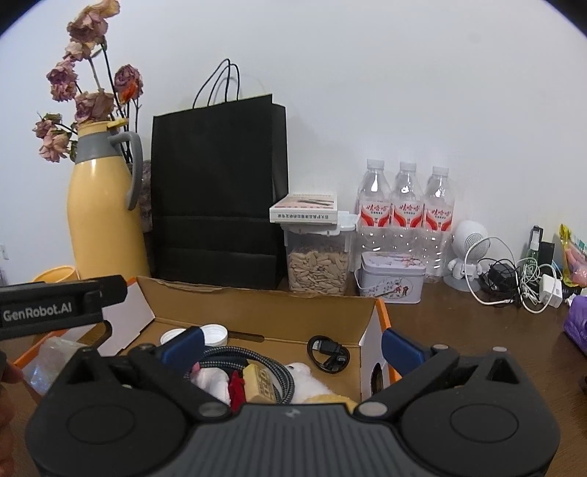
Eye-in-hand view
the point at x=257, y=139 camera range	39.1cm.
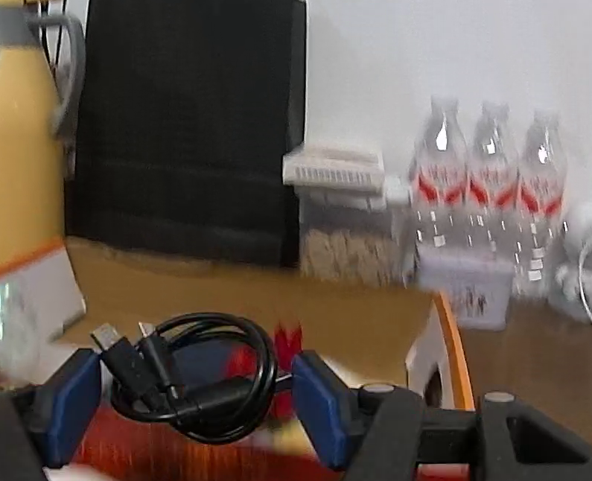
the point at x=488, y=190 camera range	60.3cm.
